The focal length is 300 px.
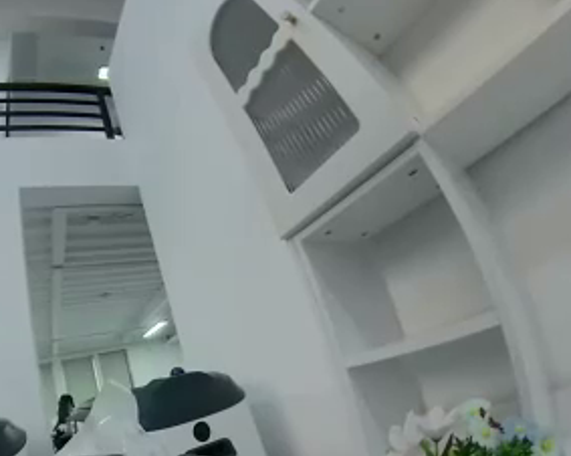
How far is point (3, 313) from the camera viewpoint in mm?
968

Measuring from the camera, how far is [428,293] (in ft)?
2.226

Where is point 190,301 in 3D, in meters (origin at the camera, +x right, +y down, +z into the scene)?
(-0.451, 0.355, 1.422)

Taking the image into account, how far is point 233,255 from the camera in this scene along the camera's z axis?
117.1 cm

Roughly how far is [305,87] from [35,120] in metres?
2.482

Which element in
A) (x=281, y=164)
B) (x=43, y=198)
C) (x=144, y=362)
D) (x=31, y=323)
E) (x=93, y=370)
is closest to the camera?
(x=281, y=164)

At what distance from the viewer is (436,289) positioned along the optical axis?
2.187 ft

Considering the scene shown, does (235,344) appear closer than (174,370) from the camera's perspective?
No

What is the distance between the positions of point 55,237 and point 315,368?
7.463ft

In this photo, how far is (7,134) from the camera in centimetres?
171.2

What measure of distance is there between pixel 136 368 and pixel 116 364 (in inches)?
16.74

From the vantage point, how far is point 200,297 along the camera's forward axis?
4.428ft

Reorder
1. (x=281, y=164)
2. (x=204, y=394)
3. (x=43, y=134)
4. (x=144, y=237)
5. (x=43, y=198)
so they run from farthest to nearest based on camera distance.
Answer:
1. (x=144, y=237)
2. (x=43, y=134)
3. (x=43, y=198)
4. (x=204, y=394)
5. (x=281, y=164)

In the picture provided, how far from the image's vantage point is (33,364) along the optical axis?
946mm

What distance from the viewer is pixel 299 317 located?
0.926m

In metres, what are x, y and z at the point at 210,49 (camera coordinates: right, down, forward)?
(-0.163, -0.482, 0.786)

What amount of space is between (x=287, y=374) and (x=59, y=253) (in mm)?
2410

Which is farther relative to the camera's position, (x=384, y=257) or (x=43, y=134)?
(x=43, y=134)

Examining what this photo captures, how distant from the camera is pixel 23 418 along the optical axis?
789 mm

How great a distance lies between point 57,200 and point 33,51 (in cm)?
311.6

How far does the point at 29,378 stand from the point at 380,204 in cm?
147.9

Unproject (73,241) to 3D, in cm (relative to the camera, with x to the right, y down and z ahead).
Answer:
(-192.5, 3.9, 238.0)

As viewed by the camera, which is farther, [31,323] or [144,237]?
[144,237]
